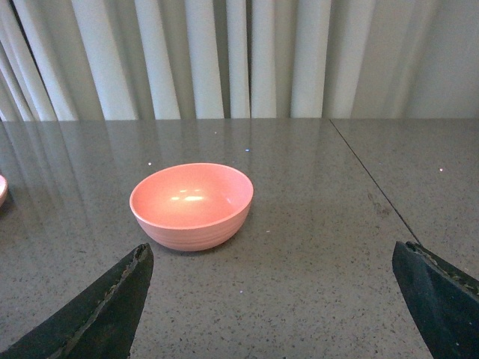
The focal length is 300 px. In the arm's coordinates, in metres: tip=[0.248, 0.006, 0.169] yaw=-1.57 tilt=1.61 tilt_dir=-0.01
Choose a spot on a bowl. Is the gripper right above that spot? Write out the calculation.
Bowl: pixel (192, 205)
Spot straight below the gripper: below the image
Gap right in the image ≈ -0.073 m
Gap up in the image ≈ 0.251 m
Image right, in the arm's axes = (cos(yaw), sin(yaw)) = (cos(-1.57), sin(-1.57)) = (0.001, -1.000)
Image up, in the arm's axes = (-sin(yaw), cos(yaw)) = (1.000, 0.001)
Move = gap right · image right + gap up · image up = -0.073 · (0.001, -1.000) + 0.251 · (1.000, 0.001) = (0.251, 0.073) m
Target = tip + move = (0.248, 0.006) + (0.251, 0.073) = (0.499, 0.079) m
Length of the move = √(0.251² + 0.073²) = 0.261 m
Lined up (within 0.02 m)? 0.261 ≥ 0.02, so no
